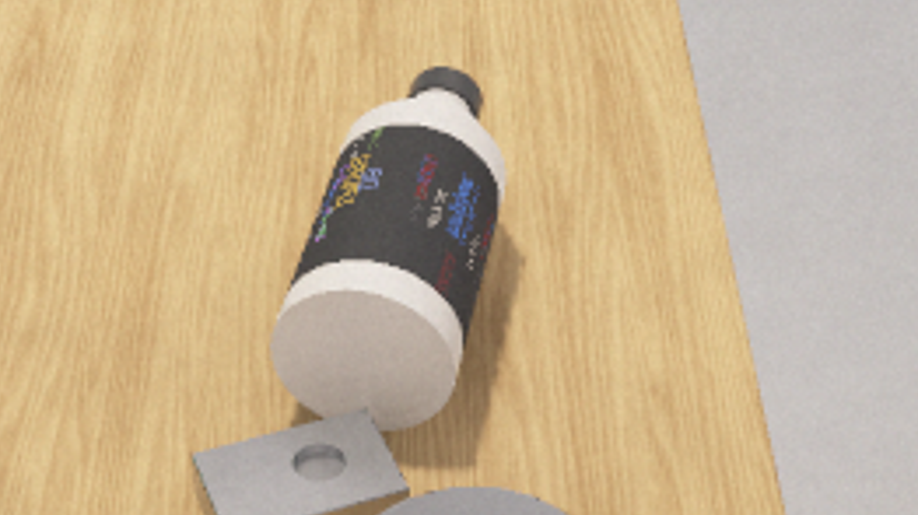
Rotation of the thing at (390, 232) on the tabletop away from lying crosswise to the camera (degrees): 80 degrees
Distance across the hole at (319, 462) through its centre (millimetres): 18 mm
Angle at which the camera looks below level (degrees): 39 degrees
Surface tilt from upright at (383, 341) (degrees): 0 degrees
